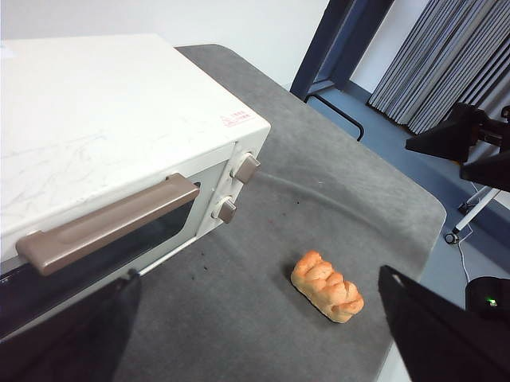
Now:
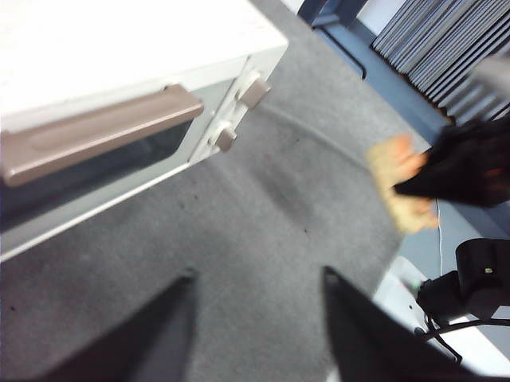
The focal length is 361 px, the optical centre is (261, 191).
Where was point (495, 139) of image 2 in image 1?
moved
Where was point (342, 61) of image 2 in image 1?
[333, 126]
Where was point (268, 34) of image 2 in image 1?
[252, 121]
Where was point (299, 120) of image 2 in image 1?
[297, 184]
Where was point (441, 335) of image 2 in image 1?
hidden
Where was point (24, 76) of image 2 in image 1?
[53, 186]
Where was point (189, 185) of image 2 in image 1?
[198, 256]
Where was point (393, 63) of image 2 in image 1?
[391, 116]
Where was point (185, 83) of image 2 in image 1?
[183, 172]
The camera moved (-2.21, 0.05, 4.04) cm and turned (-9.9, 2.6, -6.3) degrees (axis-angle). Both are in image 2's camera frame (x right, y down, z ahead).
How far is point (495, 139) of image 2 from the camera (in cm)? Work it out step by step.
In image 1: it moved, so can't triangulate
Estimated depth ≈ 29.2 cm
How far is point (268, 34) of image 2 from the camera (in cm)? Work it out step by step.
In image 1: (252, 121)
Lens distortion: small
With the camera's turn undone = (252, 121) rotated by (9.9, -2.6, 6.3) degrees = (246, 52)
Disparity in x = 246 − 268 = -22 px
Pixels from centre = 246 − 261 = -15 px
Depth = (focal length × move right − pixels from centre × move ahead) / disparity = (361 × (-2.21) − (-15) × 4.04) / (-22) = (-797.81 − (-60.6)) / (-22) = -737.21 / (-22) = 33.5 cm
